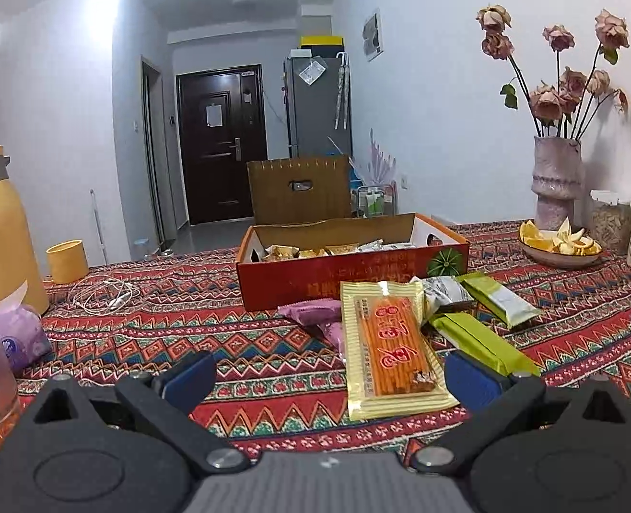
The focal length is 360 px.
Query: Depth reading at point (x=145, y=17)? (in feet)
Result: 9.3 ft
Query: How far from the camera would you say point (x=457, y=125) is? (in feet)
Result: 4.5 ft
Query: Depth reading at point (x=405, y=252)? (in feet)
Result: 1.6 ft
Query: Which is nearer to us in this shot, point (x=135, y=73) or point (x=57, y=132)?
Result: point (x=57, y=132)
Query: Can you measure point (x=145, y=17) to point (x=457, y=125)? (in feet)
Result: 11.2 ft
